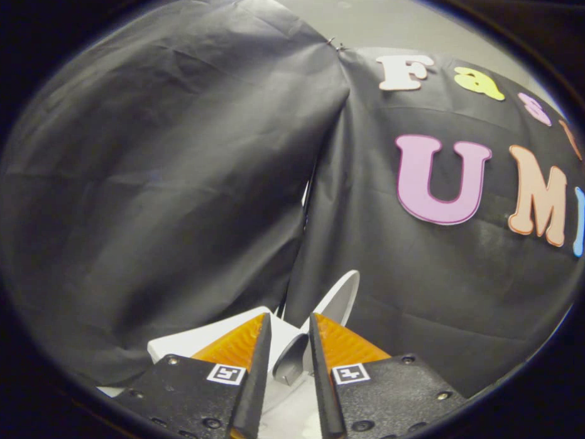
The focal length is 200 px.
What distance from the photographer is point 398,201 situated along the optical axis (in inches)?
20.88

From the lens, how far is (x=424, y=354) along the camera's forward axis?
0.353 meters

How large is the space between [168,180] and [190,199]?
0.190 ft

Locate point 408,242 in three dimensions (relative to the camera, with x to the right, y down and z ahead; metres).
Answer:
(0.316, 0.071, 0.487)

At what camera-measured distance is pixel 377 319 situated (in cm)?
46.8

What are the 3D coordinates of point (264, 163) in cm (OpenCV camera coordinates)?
(-6.4, -14.5, 43.8)

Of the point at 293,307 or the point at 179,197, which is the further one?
the point at 293,307

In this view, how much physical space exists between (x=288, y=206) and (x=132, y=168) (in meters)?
0.390

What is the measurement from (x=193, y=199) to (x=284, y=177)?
0.244m

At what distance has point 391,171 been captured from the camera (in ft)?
1.848

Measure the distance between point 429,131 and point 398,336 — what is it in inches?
29.29

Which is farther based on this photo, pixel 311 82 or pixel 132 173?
pixel 311 82

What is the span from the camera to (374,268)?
1.686 ft

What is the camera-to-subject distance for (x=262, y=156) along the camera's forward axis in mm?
430

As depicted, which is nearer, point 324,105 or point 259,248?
point 259,248

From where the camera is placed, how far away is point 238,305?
42.4cm

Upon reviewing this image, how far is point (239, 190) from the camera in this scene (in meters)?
0.400
